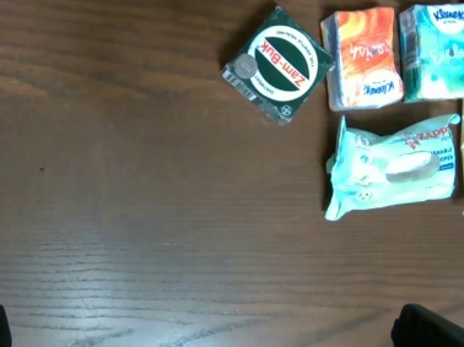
**What depth would a depth sensor at the camera report for the green ointment box at [281, 64], in centimetres?**
29.6 centimetres.

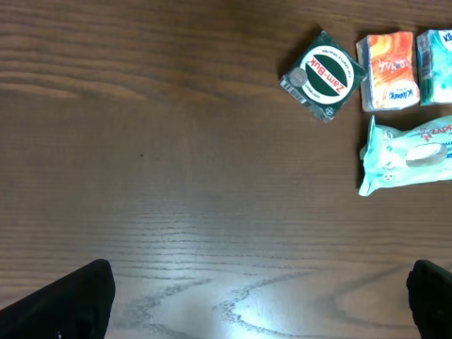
**What depth would a depth sensor at the camera report for the green ointment box at [322, 80], in centimetres?**
29.5 centimetres.

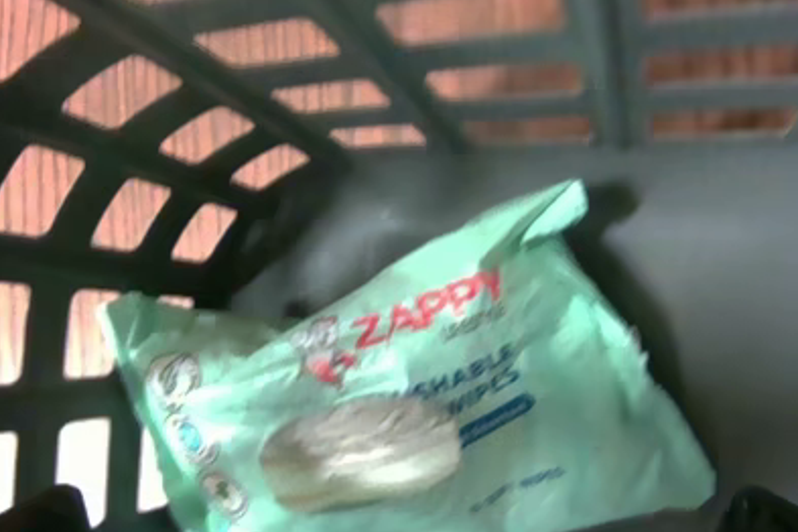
**What depth would a depth sensor at the camera report for the pale green packet at [482, 329], in centimetres?**
12.9 centimetres.

